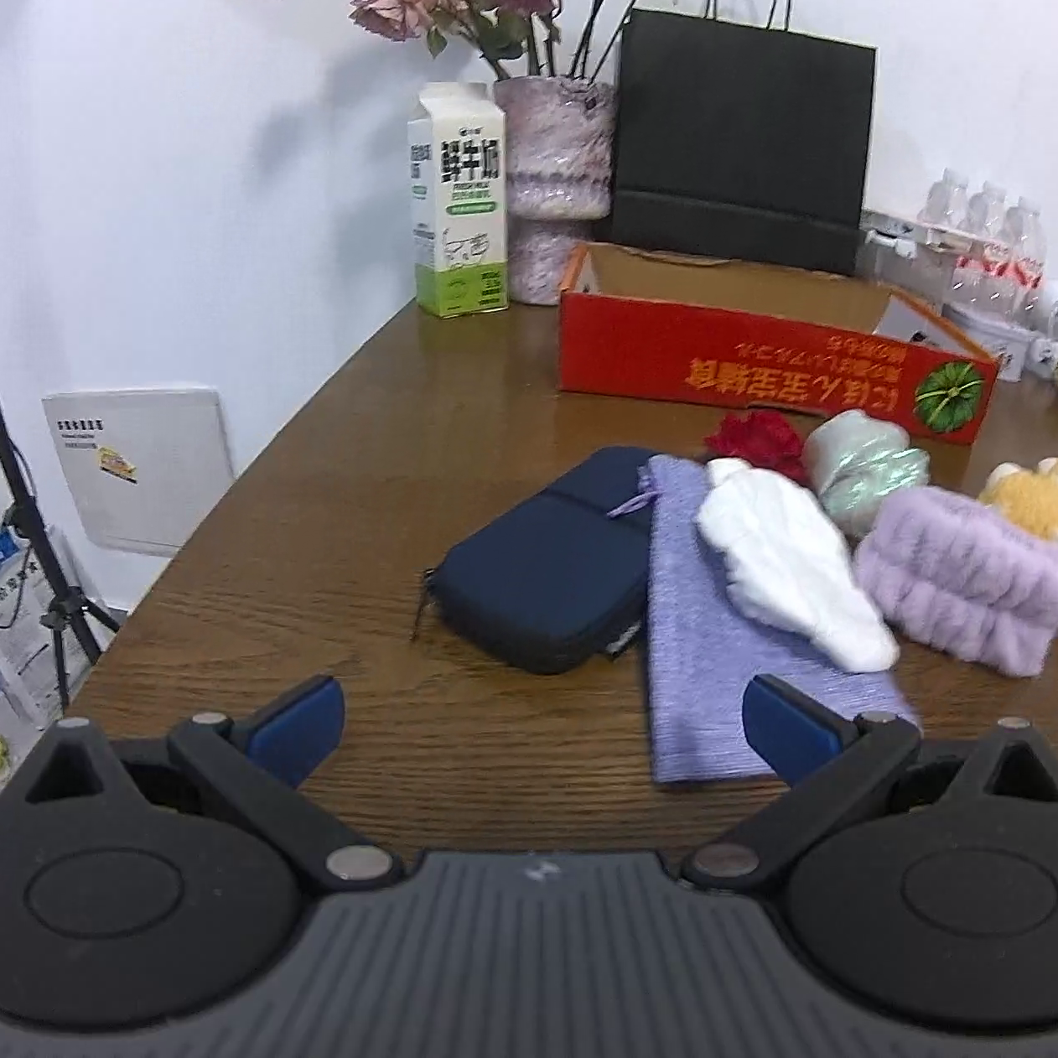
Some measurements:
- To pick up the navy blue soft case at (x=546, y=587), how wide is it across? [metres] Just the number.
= 0.083
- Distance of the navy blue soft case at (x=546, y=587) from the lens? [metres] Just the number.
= 0.219
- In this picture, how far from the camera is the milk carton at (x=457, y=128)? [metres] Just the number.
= 0.477
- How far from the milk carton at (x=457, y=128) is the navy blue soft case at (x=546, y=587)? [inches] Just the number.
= 18.3
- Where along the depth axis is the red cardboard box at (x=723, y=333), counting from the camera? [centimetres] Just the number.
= 38.2
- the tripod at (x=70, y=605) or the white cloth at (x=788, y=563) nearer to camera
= white cloth
